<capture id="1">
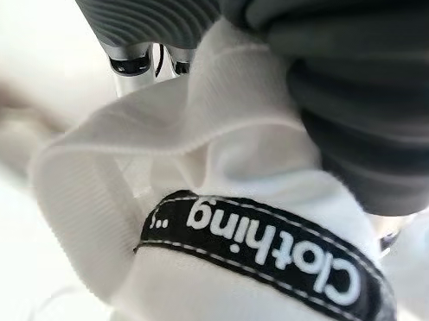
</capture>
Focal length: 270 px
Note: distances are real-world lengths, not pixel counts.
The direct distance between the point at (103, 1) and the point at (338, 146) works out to 3 inches.
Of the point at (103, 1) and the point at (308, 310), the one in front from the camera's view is the point at (308, 310).
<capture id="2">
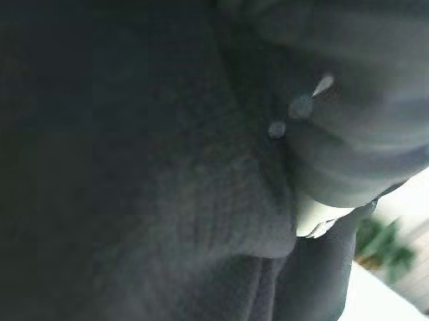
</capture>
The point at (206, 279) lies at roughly 2 inches from the camera.
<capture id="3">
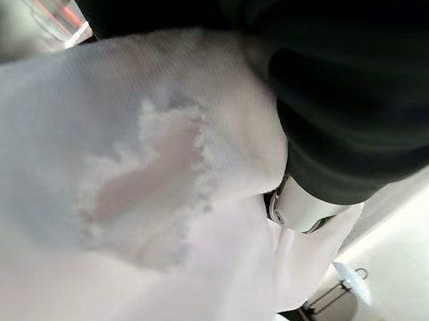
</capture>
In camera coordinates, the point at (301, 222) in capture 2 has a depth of 3 inches.
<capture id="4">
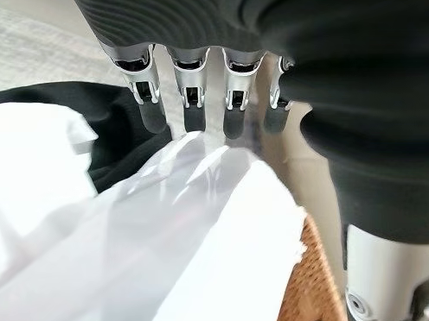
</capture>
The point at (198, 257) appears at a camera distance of 5 inches.
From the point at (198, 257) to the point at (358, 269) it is 3 inches.
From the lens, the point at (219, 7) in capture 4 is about 3 inches away.
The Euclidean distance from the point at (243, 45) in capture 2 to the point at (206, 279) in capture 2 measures 2 inches.
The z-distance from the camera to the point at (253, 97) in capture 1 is 3 inches.
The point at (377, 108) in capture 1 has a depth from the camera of 2 inches.
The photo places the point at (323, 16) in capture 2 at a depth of 2 inches.
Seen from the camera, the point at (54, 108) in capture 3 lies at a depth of 3 inches.
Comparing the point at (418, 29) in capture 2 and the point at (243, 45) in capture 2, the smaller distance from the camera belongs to the point at (418, 29) in capture 2.
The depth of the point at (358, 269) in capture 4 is 3 inches.
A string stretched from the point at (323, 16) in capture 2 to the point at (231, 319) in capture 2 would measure 3 inches.
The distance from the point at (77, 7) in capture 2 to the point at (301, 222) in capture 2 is 3 inches.
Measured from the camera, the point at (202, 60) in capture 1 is 3 inches away.
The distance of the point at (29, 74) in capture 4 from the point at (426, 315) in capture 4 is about 31 inches.
